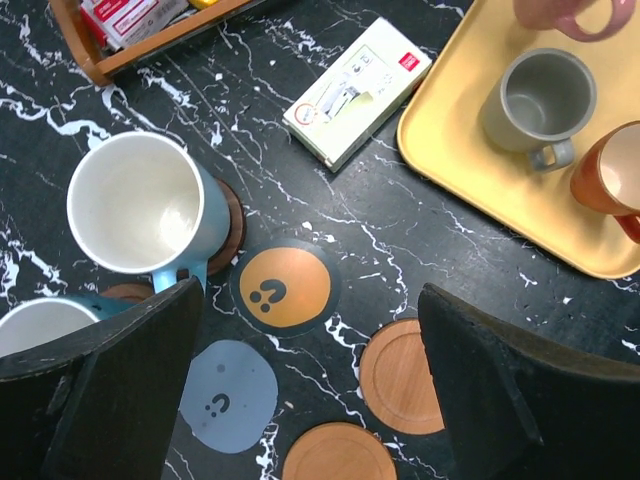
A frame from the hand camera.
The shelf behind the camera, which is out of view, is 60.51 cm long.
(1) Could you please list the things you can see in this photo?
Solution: I can see several cups, round coasters, a yellow tray, a small white box, and part of a wooden tray holding some packets, all on a black marbled surface.
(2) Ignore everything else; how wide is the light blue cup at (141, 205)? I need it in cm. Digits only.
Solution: 10.2
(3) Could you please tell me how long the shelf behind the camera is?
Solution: The shelf behind the camera is 60.51 cm long.
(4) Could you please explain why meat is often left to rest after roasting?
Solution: Resting lets the juices settle back through the meat, so less is lost when it is carved.
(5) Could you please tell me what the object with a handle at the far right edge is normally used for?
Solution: It is a cup, which is normally used for holding drinks such as tea or coffee.
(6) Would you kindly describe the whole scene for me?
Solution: A dark surface with white veins is seen from above, with two blue cups on the left and several round coasters near the middle and bottom. A yellow tray at the upper right holds grey, orange and pink cups, while a white box lies near the top. The dark fingers of a gripper reach in from the bottom corners.
